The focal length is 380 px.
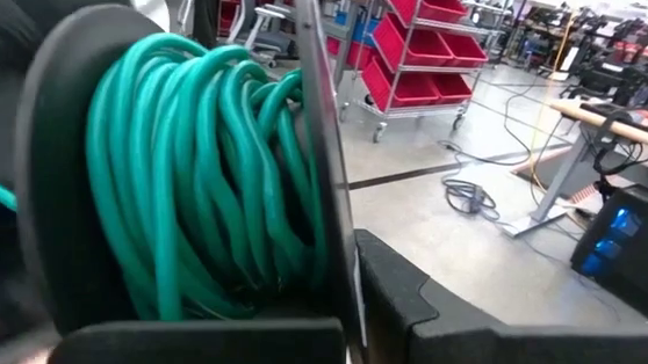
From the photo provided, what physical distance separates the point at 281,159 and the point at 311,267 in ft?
0.080

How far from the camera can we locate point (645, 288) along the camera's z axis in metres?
1.758

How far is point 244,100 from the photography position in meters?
0.083

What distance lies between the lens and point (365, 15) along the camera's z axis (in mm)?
3050

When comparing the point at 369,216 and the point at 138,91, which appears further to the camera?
the point at 369,216

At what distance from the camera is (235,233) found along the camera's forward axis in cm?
7.9

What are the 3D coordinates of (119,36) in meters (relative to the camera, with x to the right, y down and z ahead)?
(-0.049, -0.035, 0.087)

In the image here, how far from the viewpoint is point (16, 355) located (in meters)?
0.124

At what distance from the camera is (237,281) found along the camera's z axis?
8.5cm

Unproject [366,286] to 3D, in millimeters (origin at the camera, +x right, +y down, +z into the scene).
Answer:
(9, 23, 82)

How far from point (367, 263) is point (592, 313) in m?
2.113

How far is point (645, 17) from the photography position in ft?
14.590

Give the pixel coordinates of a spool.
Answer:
(325,176)

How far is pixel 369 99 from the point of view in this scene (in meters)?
3.165

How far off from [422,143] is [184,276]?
322.9cm

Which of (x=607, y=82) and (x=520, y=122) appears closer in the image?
(x=607, y=82)

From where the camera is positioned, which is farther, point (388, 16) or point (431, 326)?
point (388, 16)

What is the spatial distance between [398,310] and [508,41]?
21.445 feet
